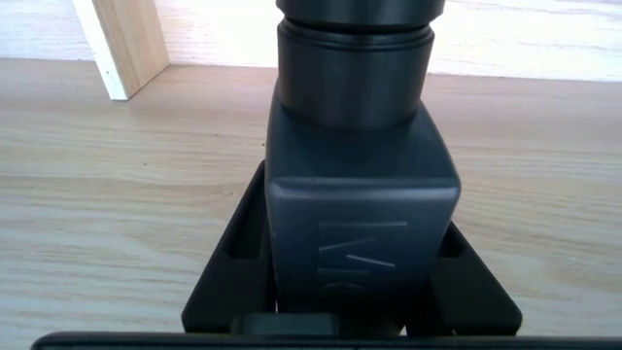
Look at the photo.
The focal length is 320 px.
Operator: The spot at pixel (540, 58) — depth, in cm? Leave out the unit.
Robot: 33.9
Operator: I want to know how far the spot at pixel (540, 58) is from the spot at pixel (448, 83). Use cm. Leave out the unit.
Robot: 10.9
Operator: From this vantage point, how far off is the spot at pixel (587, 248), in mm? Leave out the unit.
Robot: 164
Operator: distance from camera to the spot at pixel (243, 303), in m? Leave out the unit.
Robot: 0.068
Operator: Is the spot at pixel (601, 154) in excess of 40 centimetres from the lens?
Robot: No
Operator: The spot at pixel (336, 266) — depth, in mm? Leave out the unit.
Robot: 70
